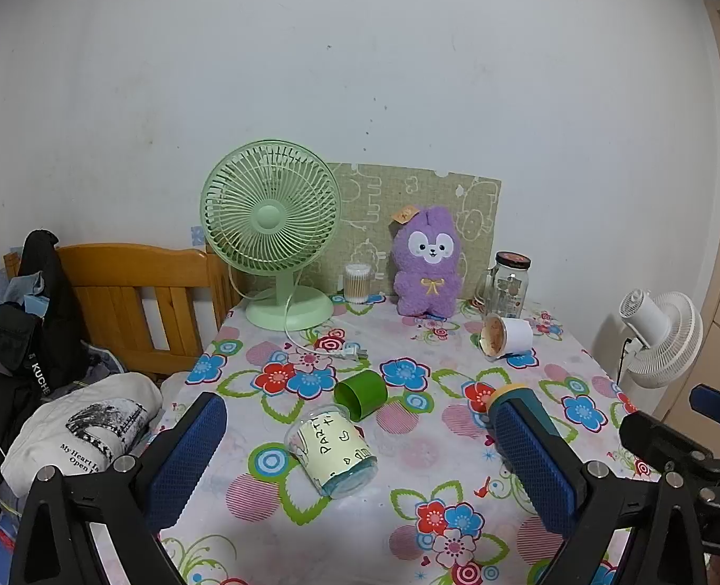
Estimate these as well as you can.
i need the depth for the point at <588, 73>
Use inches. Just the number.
20.2
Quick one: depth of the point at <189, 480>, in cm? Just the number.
7.6
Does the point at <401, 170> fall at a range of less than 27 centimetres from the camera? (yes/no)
no
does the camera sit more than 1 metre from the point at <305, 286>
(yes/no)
no
